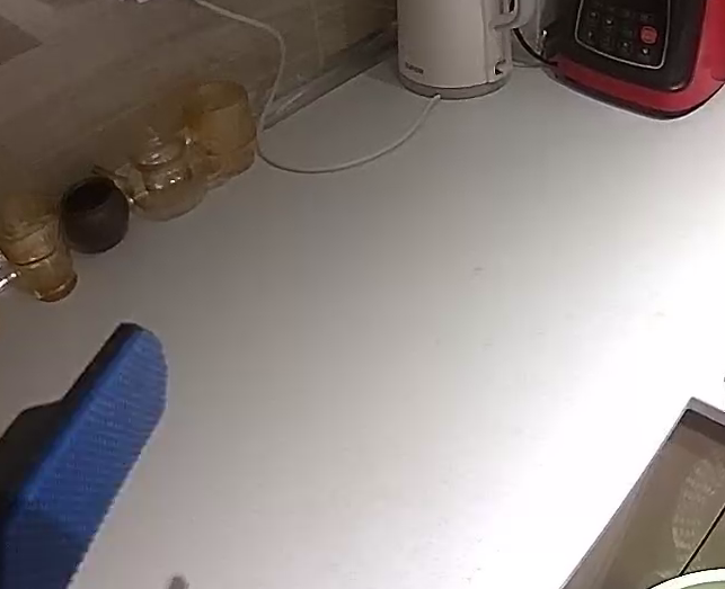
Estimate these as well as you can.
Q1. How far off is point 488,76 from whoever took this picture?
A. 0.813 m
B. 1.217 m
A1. A

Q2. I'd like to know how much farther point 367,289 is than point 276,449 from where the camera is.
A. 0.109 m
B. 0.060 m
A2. A

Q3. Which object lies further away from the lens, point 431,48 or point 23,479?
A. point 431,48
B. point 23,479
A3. A

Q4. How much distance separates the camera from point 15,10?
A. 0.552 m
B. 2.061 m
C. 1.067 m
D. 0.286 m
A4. A

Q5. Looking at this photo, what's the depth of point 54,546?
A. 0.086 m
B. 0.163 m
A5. A

